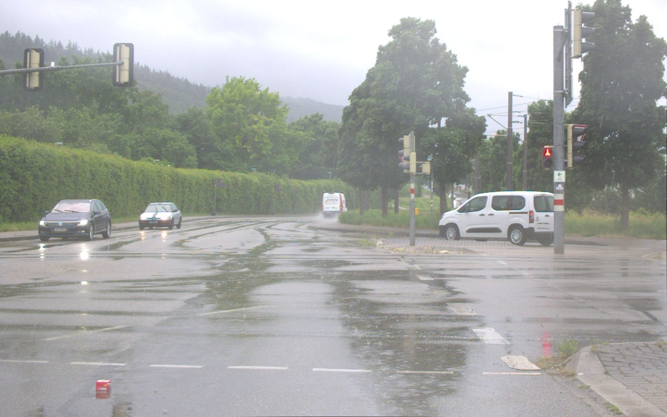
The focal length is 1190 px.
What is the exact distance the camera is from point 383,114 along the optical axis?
2080 inches

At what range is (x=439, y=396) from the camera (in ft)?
29.5

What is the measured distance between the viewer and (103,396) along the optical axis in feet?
29.2

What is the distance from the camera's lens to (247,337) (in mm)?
12209

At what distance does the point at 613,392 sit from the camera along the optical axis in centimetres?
912

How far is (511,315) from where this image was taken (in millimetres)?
14908

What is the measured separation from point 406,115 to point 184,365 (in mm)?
42783

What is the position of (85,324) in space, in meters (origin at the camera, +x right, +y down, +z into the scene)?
(-2.85, 1.39, 13.79)

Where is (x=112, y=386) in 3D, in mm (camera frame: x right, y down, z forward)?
(-1646, 1356, 8936)

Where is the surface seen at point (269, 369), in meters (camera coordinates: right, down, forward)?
(-0.53, 1.42, 10.27)

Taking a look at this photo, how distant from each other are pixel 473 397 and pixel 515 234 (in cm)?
3104

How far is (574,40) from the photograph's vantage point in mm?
28922

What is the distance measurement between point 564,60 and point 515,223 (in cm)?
901

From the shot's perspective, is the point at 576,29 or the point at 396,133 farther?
the point at 396,133

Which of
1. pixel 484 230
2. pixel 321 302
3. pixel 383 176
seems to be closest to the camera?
pixel 321 302

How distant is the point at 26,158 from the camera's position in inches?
2104

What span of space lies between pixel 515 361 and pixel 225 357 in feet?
8.66

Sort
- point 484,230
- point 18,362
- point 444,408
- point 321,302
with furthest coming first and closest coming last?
point 484,230
point 321,302
point 18,362
point 444,408

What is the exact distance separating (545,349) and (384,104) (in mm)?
42205

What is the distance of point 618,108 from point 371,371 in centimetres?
3680

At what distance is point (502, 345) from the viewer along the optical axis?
12.0 meters

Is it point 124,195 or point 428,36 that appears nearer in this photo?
point 428,36
